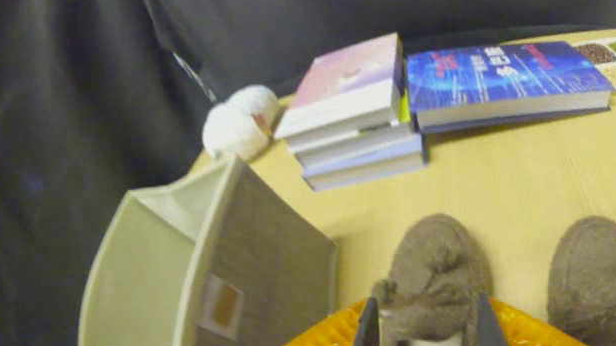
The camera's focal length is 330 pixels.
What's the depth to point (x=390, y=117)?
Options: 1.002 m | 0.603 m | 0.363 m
0.363 m

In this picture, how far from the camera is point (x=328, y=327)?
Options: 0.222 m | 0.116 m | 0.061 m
0.116 m

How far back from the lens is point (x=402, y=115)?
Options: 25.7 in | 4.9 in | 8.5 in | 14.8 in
14.8 in

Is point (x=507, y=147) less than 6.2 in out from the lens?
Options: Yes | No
No

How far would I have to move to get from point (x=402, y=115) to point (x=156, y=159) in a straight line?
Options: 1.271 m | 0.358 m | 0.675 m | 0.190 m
0.675 m

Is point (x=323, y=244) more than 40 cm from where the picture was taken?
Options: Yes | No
No

